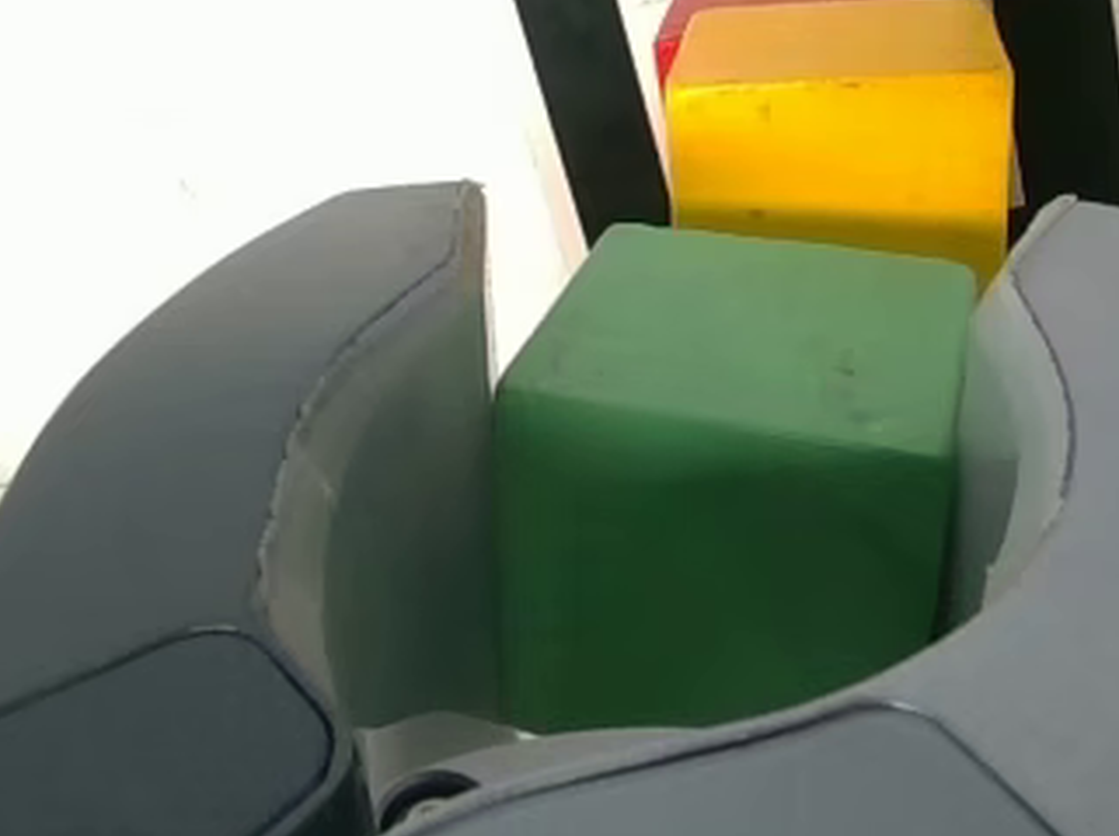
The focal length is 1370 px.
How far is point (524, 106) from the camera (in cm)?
25.5
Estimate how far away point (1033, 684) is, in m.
0.063
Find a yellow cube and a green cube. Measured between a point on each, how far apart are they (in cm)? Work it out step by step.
Yellow cube: at (827, 120), depth: about 16.2 cm
Green cube: at (726, 562), depth: about 11.3 cm
Offset in the image plane: about 4.9 cm
Depth offset = 16.2 - 11.3 = 4.9 cm
Straight-line distance = sqrt(offset in the image plane^2 + depth offset^2) = sqrt(4.9^2 + 4.9^2) = 6.9 cm
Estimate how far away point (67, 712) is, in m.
0.071
